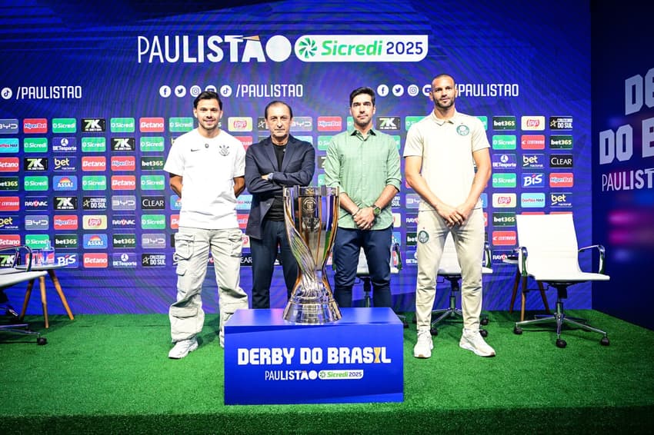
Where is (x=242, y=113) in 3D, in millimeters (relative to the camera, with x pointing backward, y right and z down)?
(-4785, -787, -974)

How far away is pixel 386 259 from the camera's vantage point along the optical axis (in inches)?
127

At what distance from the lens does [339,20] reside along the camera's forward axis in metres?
4.75

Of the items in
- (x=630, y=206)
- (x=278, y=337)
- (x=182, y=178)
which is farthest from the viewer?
(x=630, y=206)

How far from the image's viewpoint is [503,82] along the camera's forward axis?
479cm

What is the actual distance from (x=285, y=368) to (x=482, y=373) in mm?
1210

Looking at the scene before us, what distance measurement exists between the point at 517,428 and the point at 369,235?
1.38 metres

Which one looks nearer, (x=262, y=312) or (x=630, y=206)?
(x=262, y=312)

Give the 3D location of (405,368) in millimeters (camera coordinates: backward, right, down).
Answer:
(-2855, 435, 842)

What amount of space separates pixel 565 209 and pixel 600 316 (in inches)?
39.7

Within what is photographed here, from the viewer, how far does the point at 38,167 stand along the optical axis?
15.6 feet

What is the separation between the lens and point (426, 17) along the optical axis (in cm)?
477

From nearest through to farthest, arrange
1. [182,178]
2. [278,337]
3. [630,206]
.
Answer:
[278,337] < [182,178] < [630,206]

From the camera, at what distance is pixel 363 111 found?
3209mm

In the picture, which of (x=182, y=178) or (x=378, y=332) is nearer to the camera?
(x=378, y=332)

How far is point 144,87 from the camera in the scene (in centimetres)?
477

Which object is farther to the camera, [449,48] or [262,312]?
[449,48]

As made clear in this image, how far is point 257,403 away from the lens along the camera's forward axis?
7.30 feet

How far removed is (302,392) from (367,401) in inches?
11.3

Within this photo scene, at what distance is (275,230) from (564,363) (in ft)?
6.37

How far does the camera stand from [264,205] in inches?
133

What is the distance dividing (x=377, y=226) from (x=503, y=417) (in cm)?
133

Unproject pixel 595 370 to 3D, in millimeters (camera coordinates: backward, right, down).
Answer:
(-2838, 1485, 850)
